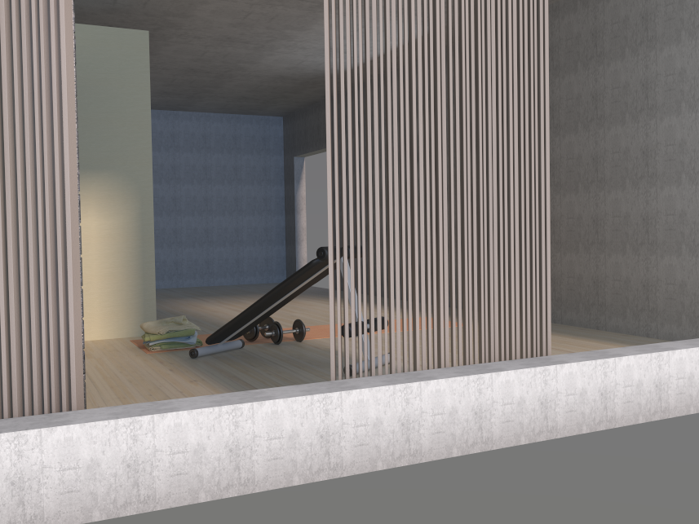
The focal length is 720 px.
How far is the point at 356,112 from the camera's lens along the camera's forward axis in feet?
9.28

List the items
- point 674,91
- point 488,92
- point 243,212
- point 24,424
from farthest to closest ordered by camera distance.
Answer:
point 243,212
point 674,91
point 488,92
point 24,424

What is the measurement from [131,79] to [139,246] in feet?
4.47

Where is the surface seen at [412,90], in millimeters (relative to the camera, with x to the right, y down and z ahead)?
(256, -698, 2945)

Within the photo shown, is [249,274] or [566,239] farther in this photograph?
[249,274]

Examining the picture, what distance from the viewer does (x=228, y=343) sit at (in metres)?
5.12

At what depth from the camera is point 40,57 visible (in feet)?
7.70

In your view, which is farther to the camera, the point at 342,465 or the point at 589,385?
the point at 589,385

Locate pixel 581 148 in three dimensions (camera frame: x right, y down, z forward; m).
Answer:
(1.91, -0.94, 5.99)

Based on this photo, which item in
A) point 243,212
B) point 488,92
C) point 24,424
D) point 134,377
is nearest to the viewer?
point 24,424

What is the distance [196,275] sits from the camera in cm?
1146

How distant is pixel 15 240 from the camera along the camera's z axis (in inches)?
91.4

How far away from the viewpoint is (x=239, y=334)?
16.6ft

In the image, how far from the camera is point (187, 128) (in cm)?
1132

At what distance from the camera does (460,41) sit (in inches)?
121

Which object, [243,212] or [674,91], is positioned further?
[243,212]

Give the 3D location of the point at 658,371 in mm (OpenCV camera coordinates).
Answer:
(1406, 497, 3313)

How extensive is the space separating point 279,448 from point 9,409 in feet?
2.92

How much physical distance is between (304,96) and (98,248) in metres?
5.19

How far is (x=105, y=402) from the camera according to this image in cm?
363

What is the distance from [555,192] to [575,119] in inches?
25.4

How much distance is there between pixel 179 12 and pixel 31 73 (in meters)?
4.24

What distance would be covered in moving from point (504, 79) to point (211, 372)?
2418 mm
